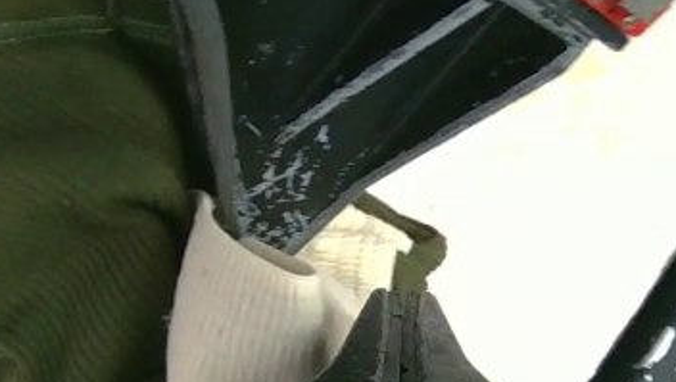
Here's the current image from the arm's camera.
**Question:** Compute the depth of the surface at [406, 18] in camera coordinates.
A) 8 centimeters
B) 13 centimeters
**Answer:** B

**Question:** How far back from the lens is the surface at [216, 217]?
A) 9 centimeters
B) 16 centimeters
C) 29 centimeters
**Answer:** B

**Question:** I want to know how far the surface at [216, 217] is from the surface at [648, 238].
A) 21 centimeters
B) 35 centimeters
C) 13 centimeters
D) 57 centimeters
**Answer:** C

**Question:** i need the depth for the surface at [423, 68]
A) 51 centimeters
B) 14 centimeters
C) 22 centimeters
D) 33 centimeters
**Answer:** B

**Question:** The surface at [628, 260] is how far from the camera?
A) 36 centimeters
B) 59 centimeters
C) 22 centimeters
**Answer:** C

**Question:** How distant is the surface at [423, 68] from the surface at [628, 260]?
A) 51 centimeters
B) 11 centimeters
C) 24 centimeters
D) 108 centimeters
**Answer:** B

